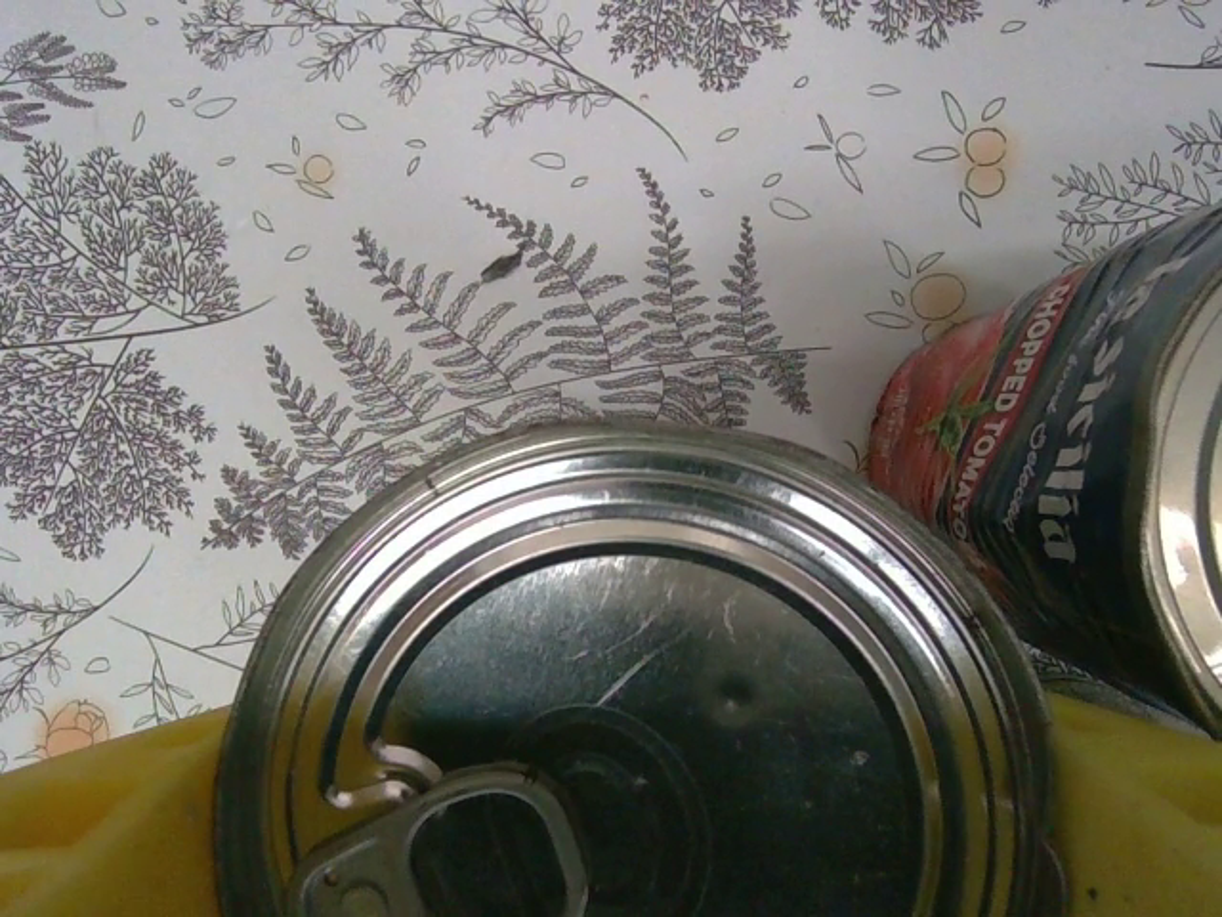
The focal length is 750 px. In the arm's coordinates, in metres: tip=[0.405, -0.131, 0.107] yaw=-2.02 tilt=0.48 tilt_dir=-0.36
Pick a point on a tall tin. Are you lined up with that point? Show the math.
Tall tin: at (650, 690)
Where the gripper would land: (631, 731)
Gap right in the picture ≈ 0.003 m
Gap up in the picture ≈ 0.010 m
Picture right, in the arm's axes = (cos(yaw), sin(yaw)) = (cos(-2.02), sin(-2.02)) = (-0.434, -0.901)
Picture up, in the arm's axes = (-sin(yaw), cos(yaw)) = (0.901, -0.434)
Move = gap right · picture right + gap up · picture up = 0.003 · (-0.434, -0.901) + 0.010 · (0.901, -0.434) = (0.008, -0.007) m
Goal = tip + move = (0.405, -0.131) + (0.008, -0.007) = (0.413, -0.138) m
Distance to move = √(0.008² + (-0.007)²) = 0.011 m
Lined up (within 0.02 m)? 0.011 < 0.02, so yes
